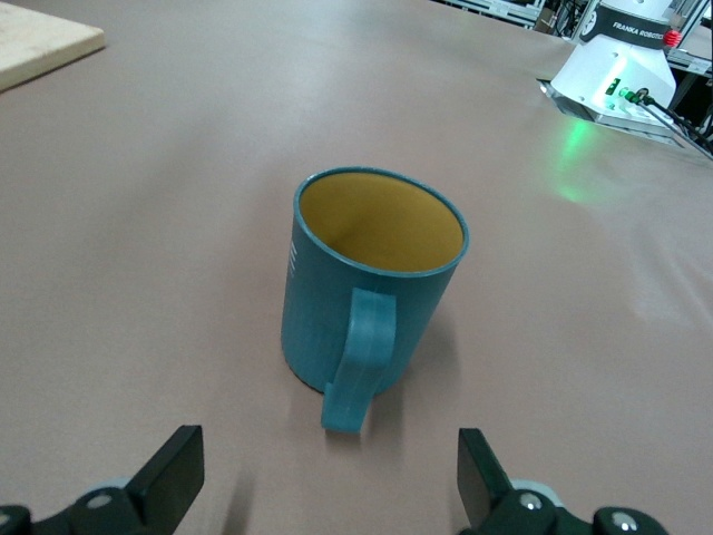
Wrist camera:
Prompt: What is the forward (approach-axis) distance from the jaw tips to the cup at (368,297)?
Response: 7 mm

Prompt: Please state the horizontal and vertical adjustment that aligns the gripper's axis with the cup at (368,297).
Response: Right: 13 mm; up: 52 mm

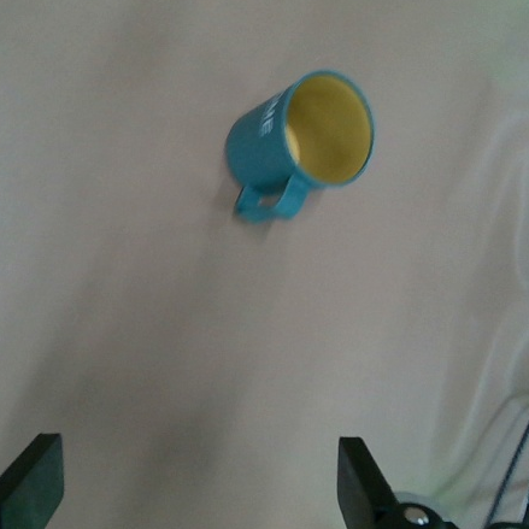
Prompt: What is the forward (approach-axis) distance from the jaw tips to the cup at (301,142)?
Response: 237 mm

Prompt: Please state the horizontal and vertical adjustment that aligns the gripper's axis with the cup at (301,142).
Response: Right: 68 mm; up: 147 mm

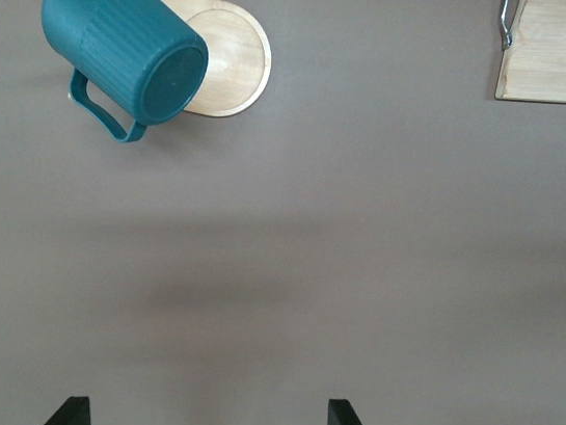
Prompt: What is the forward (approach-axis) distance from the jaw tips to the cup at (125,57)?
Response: 115 mm

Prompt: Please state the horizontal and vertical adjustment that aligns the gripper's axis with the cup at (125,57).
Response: Left: 63 mm; up: 182 mm

